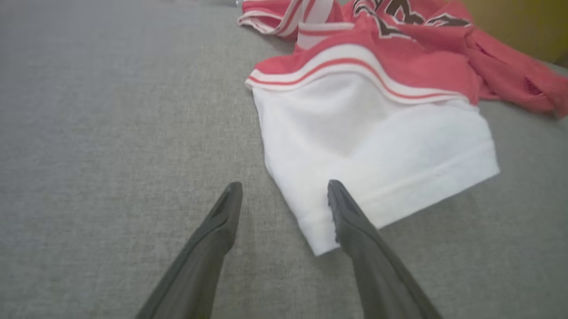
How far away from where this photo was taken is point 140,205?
102 mm

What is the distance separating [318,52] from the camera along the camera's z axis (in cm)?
13.3

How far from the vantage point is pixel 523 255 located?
4.54 inches

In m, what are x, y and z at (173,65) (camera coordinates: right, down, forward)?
(-0.086, -0.073, 0.170)

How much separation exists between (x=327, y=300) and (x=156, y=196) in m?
0.09

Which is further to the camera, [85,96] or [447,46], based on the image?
[447,46]

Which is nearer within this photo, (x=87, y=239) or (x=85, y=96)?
(x=87, y=239)

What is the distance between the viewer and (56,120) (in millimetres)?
126

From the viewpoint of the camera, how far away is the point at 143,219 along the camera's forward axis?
0.10m

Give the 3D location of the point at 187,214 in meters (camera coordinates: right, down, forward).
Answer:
(-0.047, 0.027, 0.103)

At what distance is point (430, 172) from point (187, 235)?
0.12 meters

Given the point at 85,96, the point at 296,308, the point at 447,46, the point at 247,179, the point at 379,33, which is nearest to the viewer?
the point at 296,308

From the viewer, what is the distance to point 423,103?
0.422ft

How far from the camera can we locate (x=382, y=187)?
0.339 ft

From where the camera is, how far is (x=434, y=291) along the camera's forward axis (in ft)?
0.33

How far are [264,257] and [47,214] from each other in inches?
4.06

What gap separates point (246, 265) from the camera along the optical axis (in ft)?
0.31

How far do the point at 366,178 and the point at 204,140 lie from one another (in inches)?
3.66

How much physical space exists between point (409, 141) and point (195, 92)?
0.452 feet

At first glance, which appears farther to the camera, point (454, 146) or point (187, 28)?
point (187, 28)

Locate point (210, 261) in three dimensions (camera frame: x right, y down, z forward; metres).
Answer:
(-0.024, 0.033, 0.068)

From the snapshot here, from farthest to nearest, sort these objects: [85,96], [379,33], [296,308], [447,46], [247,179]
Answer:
1. [447,46]
2. [379,33]
3. [85,96]
4. [247,179]
5. [296,308]
